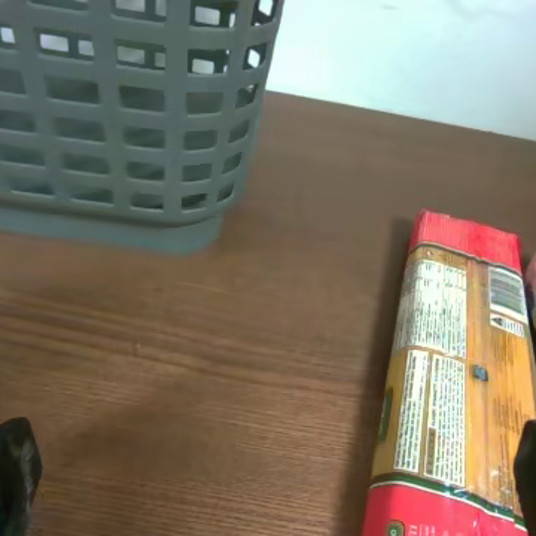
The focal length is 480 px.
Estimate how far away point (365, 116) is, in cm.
57.3
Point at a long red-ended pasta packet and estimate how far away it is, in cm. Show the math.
Position in the image: (459, 404)
Edges: (387, 372), (535, 393)
Apparent span = √((535 - 387)² + (393 - 372)²) = 149 px
Real span ≈ 8.3 cm
Distance = focal length · real span / apparent span = 480 · 8.3 / 149 = 26.7 cm
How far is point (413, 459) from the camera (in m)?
0.220
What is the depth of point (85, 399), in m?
0.252
